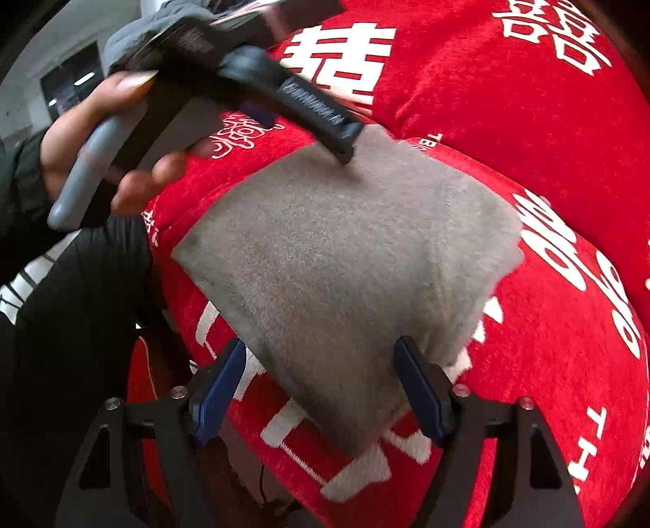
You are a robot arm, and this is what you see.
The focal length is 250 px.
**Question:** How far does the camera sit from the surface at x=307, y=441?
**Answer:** 12.8cm

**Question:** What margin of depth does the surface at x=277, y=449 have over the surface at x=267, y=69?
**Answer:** 4.5cm

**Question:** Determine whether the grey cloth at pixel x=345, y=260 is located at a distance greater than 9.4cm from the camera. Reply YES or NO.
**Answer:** YES

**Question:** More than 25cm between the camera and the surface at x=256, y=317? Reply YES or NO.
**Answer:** NO

